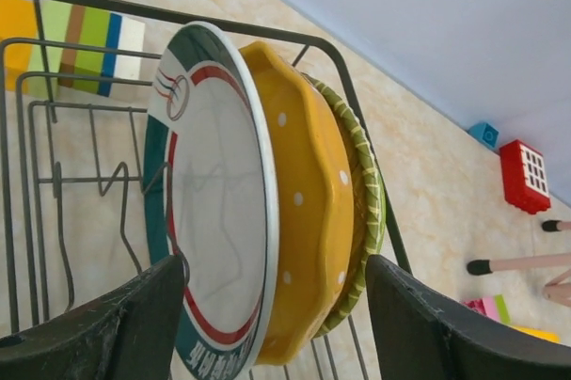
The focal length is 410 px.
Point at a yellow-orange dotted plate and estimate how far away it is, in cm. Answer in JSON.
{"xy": [311, 166], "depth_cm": 18.4}
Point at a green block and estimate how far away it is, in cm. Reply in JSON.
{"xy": [99, 29], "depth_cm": 33.1}
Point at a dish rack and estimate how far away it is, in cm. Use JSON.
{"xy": [35, 181], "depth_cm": 29.8}
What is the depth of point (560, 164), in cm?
66.7
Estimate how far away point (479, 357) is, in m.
0.065
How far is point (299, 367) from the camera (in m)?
0.351
